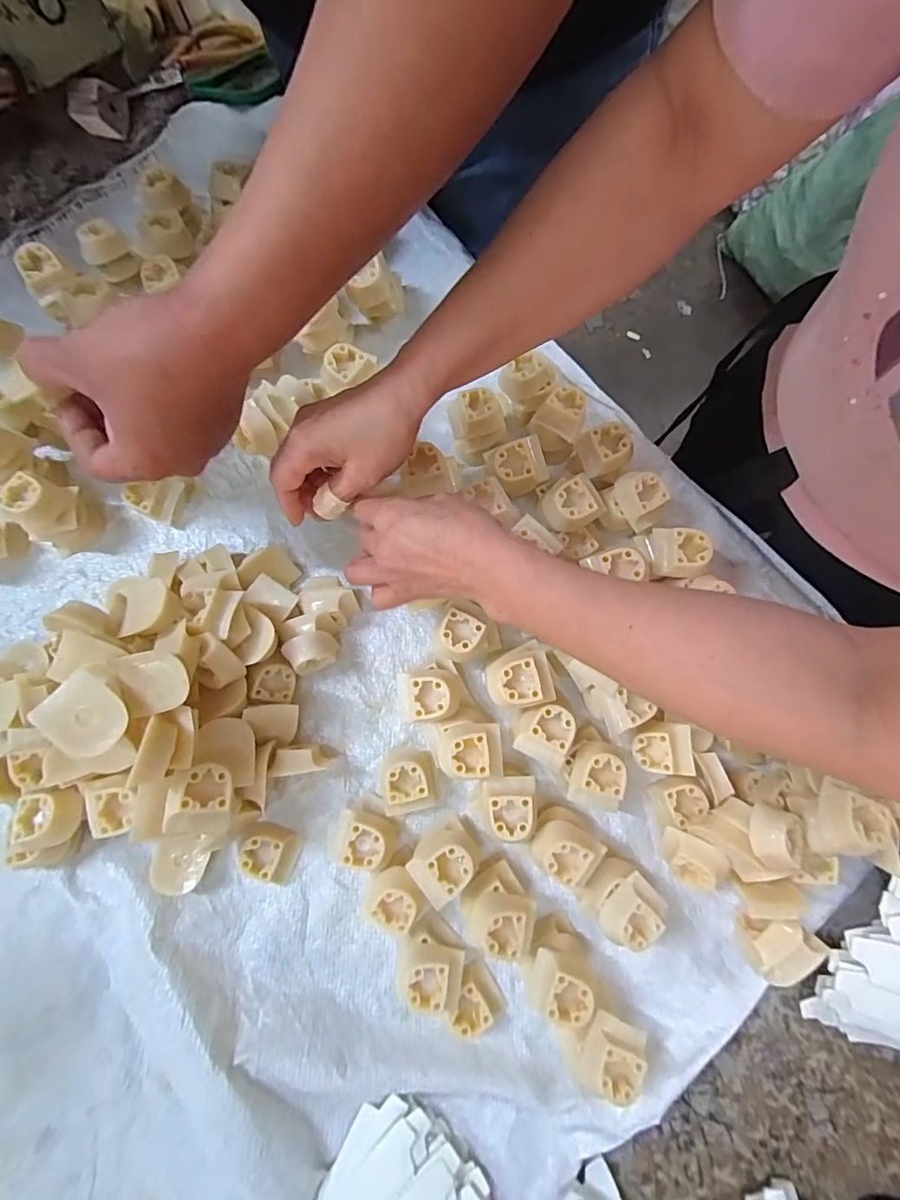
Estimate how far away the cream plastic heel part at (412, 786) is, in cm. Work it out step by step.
Endpoints: (405, 747), (405, 815)
Actual span ≈ 5.2 cm
Span in pixels = 815 − 747 = 68 px
Focal length ≈ 490 px
Depth = focal length × actual span / span in pixels = 490 × 5.2 / 68 = 37.5 cm
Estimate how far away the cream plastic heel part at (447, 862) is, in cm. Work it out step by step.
Endpoints: (417, 884), (475, 841)
Actual span ≈ 5.3 cm
Span in pixels = √((475 − 417)² + (884 − 841)²) = 72 px
Depth = focal length × actual span / span in pixels = 490 × 5.3 / 72 = 36.1 cm
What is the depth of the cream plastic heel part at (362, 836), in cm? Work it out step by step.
Endpoints: (365, 808), (365, 872)
Actual span ≈ 4.8 cm
Span in pixels = 872 − 808 = 64 px
Depth = focal length × actual span / span in pixels = 490 × 4.8 / 64 = 36.8 cm
